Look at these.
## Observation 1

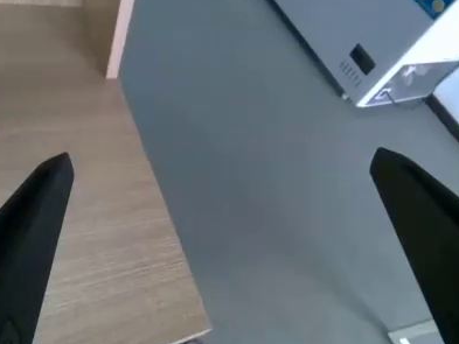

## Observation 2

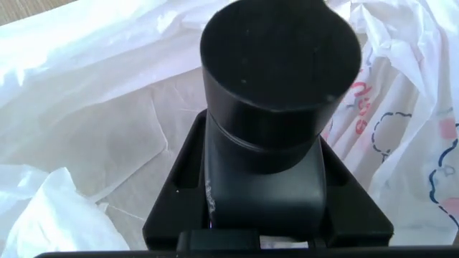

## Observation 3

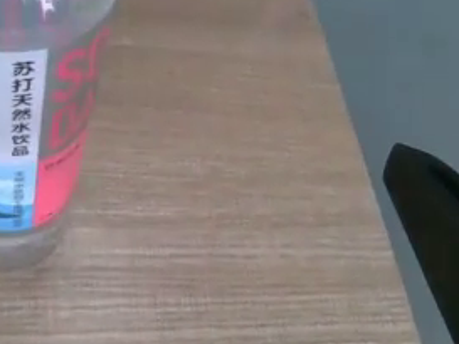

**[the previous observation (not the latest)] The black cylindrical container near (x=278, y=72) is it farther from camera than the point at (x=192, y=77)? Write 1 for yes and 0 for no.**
0

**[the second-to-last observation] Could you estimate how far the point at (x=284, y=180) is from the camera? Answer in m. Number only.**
0.07

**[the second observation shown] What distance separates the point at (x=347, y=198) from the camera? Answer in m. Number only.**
0.08

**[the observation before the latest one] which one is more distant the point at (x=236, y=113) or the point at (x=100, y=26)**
point at (x=100, y=26)

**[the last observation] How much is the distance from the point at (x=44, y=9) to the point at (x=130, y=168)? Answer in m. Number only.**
0.18

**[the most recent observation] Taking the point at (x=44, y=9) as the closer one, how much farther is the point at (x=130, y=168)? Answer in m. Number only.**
0.18

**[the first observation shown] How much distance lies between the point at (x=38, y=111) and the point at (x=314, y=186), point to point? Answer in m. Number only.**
1.35

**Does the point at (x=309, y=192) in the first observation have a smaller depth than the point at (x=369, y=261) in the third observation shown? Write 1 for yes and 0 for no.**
0

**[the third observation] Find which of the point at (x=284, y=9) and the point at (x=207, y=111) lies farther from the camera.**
point at (x=284, y=9)

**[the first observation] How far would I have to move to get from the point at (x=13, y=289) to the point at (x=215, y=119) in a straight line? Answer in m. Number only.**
1.56

